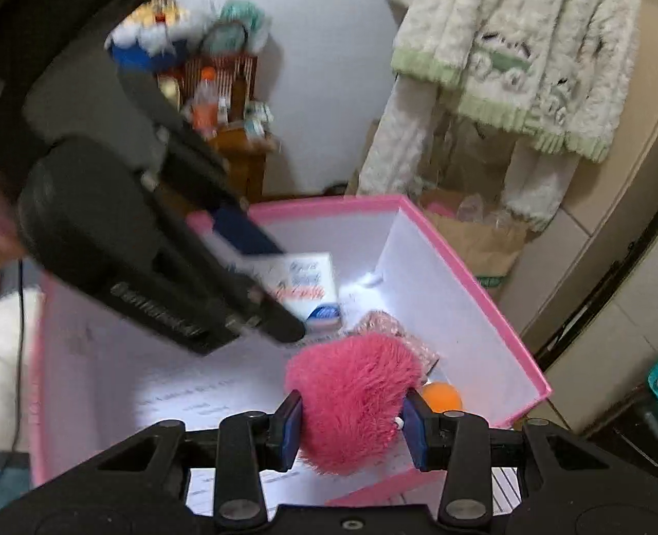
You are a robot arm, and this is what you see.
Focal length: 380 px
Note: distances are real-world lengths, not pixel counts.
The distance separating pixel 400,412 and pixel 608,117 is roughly 90.3 cm.
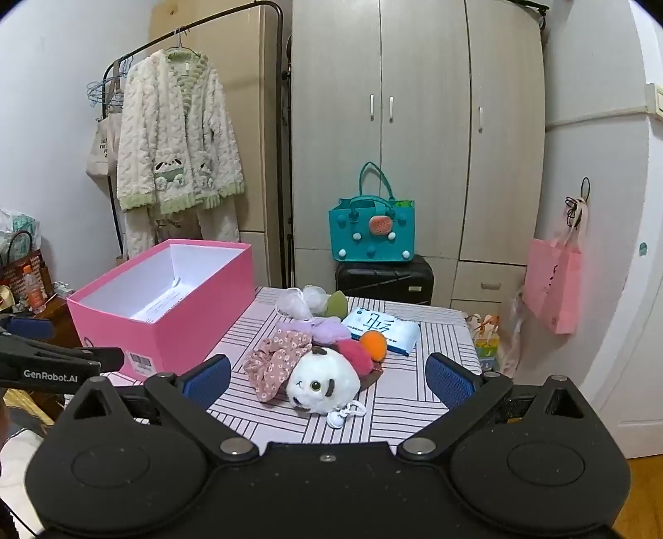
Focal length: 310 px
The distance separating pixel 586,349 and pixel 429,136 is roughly 93.5 cm.
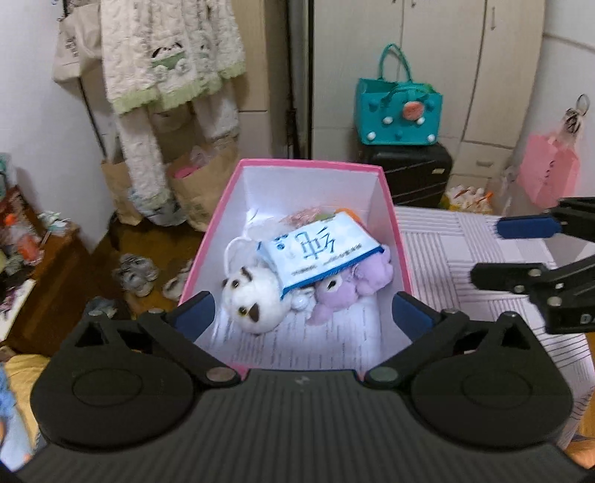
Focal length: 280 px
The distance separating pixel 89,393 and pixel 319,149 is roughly 116.9 cm.
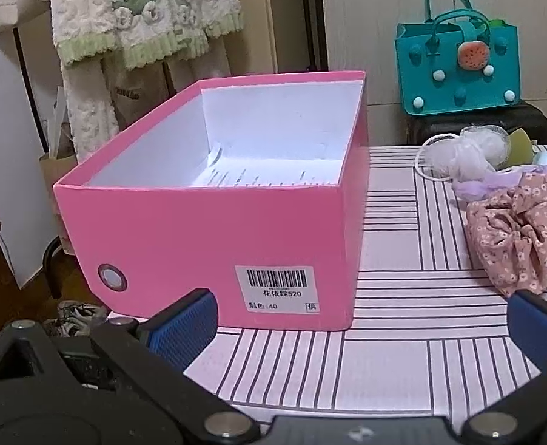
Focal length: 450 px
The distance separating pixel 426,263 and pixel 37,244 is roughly 146.7 cm.
